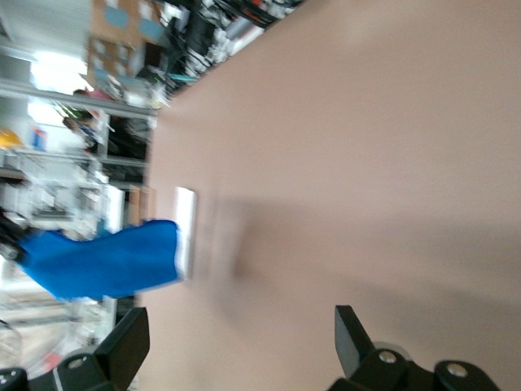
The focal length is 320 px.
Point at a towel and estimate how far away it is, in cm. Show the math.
Position in the image: (106, 261)
Edges: (96, 237), (102, 297)
Size in pixels = sqrt((102 - 96)^2 + (297 - 237)^2) = 60 px
Physical size: about 9.6 cm
Depth = focal length * physical size / size in pixels = 320 * 9.6 / 60 = 51.2 cm
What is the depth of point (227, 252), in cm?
63.8
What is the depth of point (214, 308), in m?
0.67
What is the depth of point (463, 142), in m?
0.27
